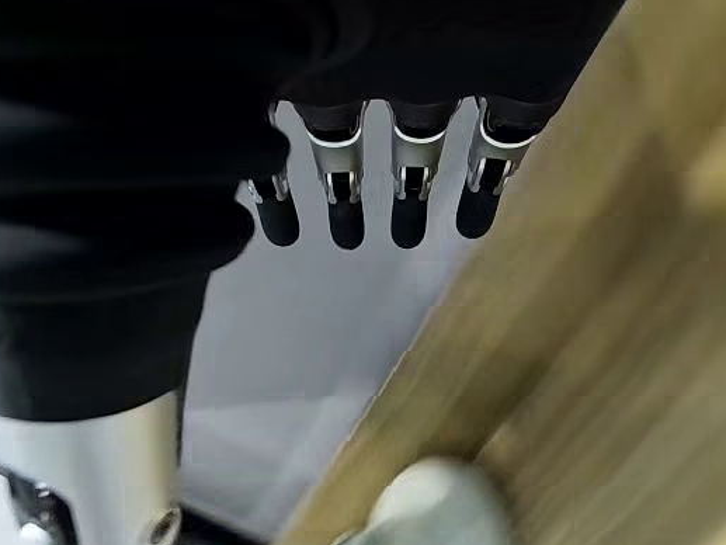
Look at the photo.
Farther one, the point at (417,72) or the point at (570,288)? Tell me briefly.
The farther one is the point at (570,288).
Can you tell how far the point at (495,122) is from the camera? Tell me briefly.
Approximately 0.116 m.
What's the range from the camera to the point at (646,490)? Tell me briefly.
It's 0.154 m away.
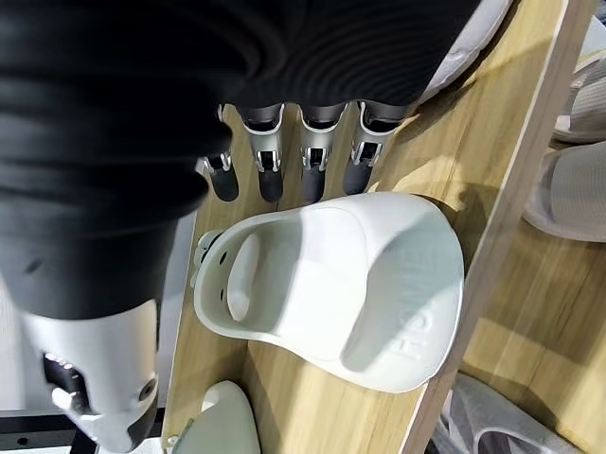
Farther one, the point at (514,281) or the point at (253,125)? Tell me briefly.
The farther one is the point at (514,281).
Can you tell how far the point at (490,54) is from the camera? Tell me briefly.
Approximately 0.131 m.
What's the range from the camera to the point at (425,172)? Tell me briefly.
It's 0.152 m away.
